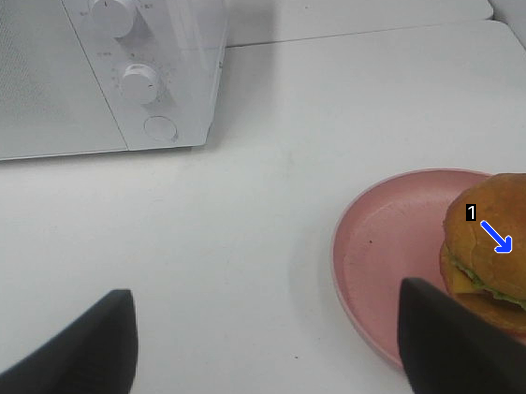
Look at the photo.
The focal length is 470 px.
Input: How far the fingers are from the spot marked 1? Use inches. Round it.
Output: The separation between the fingertips and the spot marked 1 measures 10 inches.
